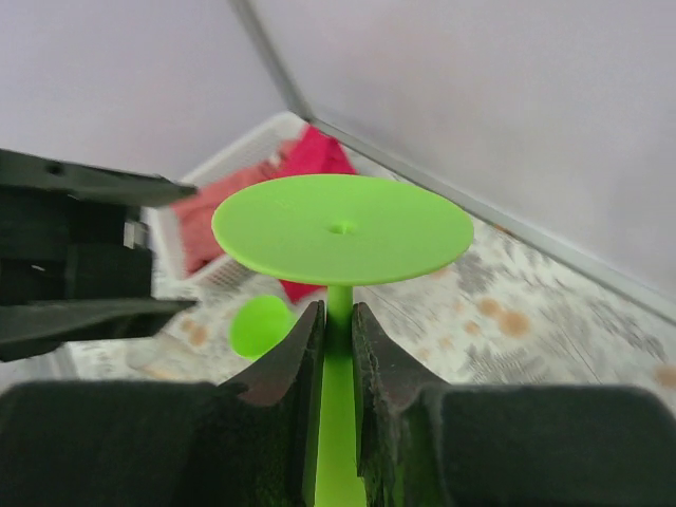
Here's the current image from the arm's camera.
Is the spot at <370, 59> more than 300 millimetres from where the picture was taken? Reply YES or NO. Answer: YES
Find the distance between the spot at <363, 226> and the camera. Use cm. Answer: approximately 11.8 centimetres
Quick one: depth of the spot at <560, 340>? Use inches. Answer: approximately 21.0 inches
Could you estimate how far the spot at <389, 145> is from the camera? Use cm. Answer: approximately 79.4 centimetres
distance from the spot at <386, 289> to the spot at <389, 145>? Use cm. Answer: approximately 29.9 centimetres
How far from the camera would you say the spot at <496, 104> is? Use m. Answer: approximately 0.494 metres
